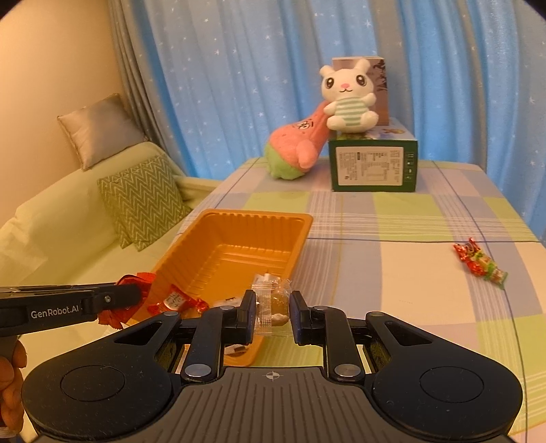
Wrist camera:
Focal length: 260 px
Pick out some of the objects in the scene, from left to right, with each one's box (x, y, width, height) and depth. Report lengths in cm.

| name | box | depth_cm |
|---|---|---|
| beige pillow | [58, 94, 89, 76] | 107.4 |
| green patterned pillow | [97, 170, 35, 78] | 116.6 |
| green patterned pillow | [102, 156, 89, 95] | 113.8 |
| orange plastic basket | [133, 210, 180, 156] | 47.1 |
| pink plush toy | [264, 101, 65, 79] | 61.2 |
| white plush toy | [320, 58, 58, 75] | 48.3 |
| green box | [328, 118, 90, 74] | 50.7 |

